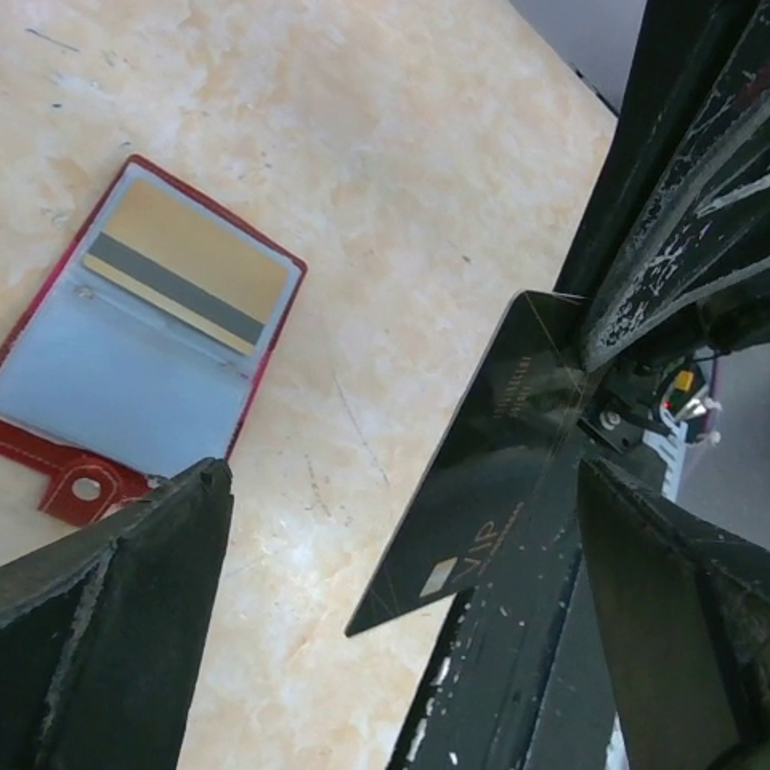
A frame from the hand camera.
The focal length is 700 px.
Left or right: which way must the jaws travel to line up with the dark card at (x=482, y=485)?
I'd say right.

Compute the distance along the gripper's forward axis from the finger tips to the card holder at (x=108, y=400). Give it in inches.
Still 4 inches.

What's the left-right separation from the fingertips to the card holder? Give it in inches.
5 inches to the left.

